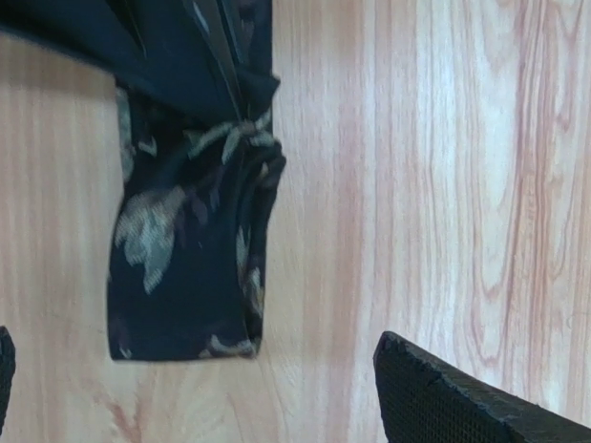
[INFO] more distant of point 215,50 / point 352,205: point 352,205
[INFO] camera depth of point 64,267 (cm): 21.5
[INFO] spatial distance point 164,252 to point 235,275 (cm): 2.4
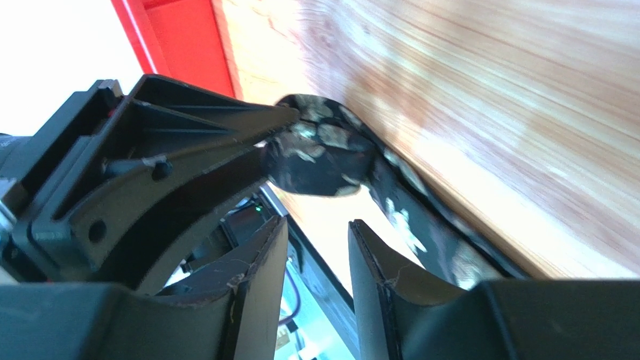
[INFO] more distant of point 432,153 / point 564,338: point 432,153
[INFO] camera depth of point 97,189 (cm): 11.7
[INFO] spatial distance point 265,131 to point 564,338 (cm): 15.4
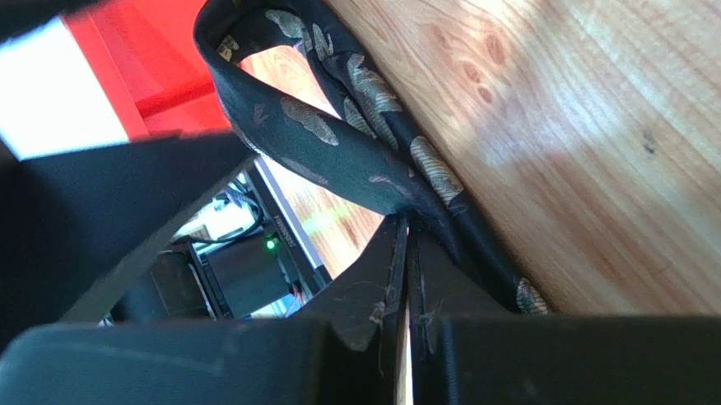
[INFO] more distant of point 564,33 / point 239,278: point 239,278
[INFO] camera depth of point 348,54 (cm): 14.6
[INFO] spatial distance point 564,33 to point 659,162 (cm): 2.3
